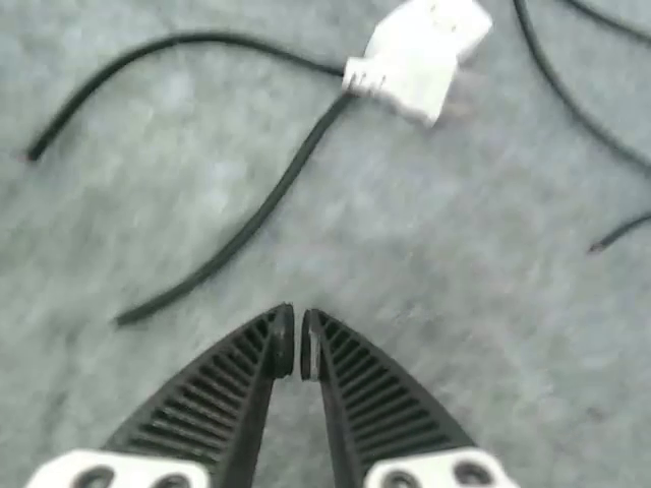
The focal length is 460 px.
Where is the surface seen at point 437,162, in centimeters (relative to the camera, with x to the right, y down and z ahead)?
(4.2, -3.4, 18.8)

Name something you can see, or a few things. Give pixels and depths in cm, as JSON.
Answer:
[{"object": "white outlet socket", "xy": [417, 56], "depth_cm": 18.4}]

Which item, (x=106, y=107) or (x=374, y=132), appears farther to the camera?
(x=374, y=132)

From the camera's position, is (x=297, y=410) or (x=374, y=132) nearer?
(x=297, y=410)

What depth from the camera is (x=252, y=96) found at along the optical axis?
0.567 feet

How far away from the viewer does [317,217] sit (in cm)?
16.2

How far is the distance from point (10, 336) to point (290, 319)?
74 mm

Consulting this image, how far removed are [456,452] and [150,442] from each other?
0.052 metres

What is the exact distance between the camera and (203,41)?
17.6 cm

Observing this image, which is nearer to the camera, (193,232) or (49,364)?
(49,364)

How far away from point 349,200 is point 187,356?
0.077 m

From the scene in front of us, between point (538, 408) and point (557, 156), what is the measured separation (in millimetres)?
115

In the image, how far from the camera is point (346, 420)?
0.290 feet

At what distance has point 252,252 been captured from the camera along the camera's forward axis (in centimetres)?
15.0

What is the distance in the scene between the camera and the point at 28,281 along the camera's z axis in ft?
0.416

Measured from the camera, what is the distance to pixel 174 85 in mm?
164

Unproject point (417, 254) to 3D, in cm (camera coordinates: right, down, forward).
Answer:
(3.0, 0.4, 16.8)

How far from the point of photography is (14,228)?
0.131 m
